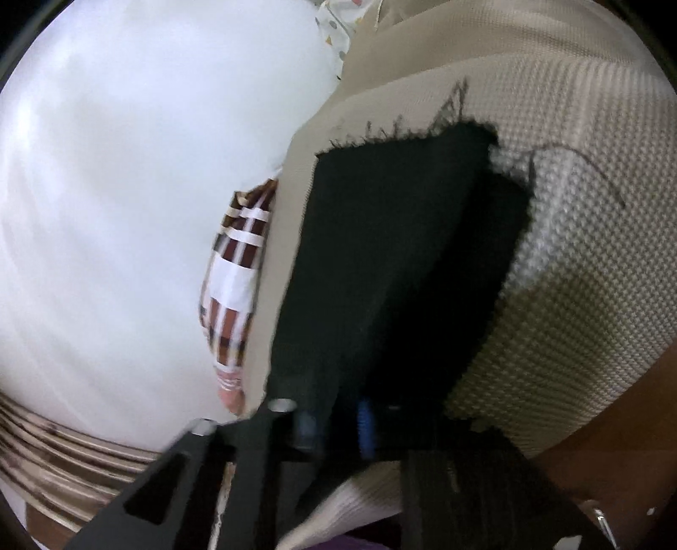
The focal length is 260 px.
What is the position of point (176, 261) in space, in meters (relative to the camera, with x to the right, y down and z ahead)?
(-0.495, -0.077, 0.684)

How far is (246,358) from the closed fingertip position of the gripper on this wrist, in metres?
0.559

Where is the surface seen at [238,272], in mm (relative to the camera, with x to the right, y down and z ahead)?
(-232, -34, 578)

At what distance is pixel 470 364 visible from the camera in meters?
0.071

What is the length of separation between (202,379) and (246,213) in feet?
2.386

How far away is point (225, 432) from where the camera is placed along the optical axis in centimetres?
6.7

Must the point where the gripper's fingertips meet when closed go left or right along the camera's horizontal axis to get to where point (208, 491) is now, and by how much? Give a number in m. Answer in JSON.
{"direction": "left", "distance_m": 0.036}

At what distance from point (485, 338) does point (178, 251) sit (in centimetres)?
80.9

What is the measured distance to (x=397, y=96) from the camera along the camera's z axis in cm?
13.1

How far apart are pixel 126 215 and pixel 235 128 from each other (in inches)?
16.19

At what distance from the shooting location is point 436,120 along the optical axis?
0.096m

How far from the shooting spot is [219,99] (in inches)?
19.97

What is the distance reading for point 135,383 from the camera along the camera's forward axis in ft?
2.678

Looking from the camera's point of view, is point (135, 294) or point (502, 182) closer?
point (502, 182)

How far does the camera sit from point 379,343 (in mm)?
86

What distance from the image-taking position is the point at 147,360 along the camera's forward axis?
79.4 cm

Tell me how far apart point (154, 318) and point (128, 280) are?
0.166 m

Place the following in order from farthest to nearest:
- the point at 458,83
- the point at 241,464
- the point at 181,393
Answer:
the point at 181,393 → the point at 458,83 → the point at 241,464

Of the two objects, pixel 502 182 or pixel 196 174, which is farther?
pixel 196 174

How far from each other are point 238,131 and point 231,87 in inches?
5.48

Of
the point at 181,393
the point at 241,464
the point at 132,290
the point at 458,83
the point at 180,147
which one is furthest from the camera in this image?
the point at 181,393

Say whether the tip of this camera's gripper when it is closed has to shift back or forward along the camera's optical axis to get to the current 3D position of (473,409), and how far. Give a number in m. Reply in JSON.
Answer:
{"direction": "back", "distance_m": 0.061}

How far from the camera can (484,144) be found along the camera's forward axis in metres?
0.067

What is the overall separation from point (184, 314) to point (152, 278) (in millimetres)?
169

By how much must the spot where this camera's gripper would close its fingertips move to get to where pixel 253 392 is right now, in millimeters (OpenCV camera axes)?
(-181, 189, 374)

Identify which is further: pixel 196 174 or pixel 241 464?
pixel 196 174

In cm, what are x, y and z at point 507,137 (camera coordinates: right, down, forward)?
(5.6, -4.9, 6.2)
